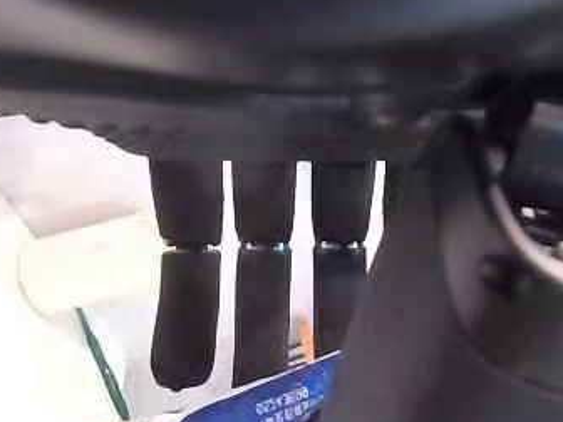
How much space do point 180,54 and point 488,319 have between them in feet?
0.13

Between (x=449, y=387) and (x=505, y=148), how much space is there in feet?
0.09

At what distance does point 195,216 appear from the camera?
0.15 metres

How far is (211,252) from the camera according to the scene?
0.16 metres

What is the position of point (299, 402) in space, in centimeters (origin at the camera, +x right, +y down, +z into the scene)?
(0.4, 4.4, 11.2)

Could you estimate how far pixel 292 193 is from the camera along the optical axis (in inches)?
6.00

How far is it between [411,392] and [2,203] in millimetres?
582

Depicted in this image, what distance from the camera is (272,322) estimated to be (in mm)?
152

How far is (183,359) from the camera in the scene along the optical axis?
0.15 meters

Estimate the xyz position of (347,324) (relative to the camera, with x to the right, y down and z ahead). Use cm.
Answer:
(1.8, 3.2, 13.7)

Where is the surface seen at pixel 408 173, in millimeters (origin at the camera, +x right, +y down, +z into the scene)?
(16, -5, 64)

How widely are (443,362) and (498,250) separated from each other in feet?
0.05

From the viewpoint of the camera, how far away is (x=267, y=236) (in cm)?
15.6

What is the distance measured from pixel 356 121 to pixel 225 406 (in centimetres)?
8.3

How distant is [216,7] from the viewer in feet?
0.15

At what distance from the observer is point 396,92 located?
0.05 metres

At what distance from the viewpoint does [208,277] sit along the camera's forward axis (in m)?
0.16
